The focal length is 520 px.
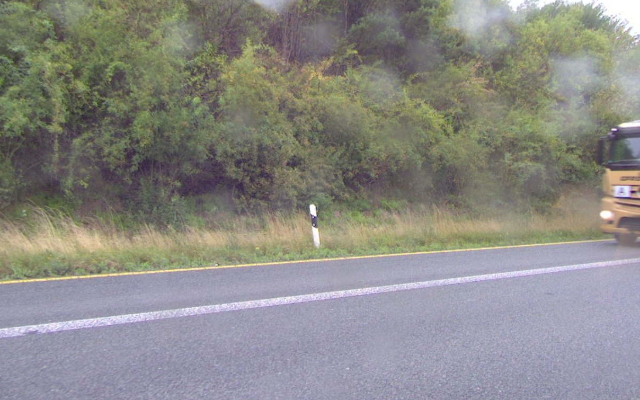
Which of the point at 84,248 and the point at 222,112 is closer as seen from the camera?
the point at 84,248

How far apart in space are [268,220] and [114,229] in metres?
3.66

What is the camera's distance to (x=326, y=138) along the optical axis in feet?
52.8

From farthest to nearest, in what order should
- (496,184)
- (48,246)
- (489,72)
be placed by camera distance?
(489,72) > (496,184) > (48,246)

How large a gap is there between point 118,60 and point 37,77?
175cm

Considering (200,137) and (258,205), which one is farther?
(258,205)

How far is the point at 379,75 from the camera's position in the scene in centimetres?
1967

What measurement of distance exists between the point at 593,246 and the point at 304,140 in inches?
304

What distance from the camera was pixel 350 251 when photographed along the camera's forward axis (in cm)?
1103

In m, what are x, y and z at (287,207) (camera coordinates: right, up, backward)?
(-0.92, -0.19, -14.37)

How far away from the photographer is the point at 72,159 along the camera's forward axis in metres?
11.3

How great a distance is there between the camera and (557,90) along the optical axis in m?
29.8

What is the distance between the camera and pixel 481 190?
65.9 ft

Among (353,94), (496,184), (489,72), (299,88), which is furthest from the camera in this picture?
(489,72)

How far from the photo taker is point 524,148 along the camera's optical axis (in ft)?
69.8

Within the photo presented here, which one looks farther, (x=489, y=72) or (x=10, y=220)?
(x=489, y=72)

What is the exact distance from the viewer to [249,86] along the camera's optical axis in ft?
45.2

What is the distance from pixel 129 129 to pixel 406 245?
23.6 ft

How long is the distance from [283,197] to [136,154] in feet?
14.8

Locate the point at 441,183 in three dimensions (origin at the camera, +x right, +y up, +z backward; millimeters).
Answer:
(4319, 581, -19479)

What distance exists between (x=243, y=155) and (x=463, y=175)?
981cm

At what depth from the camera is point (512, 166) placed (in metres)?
20.7

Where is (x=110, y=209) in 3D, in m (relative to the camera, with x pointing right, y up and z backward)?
(-4.84, -0.21, -11.59)
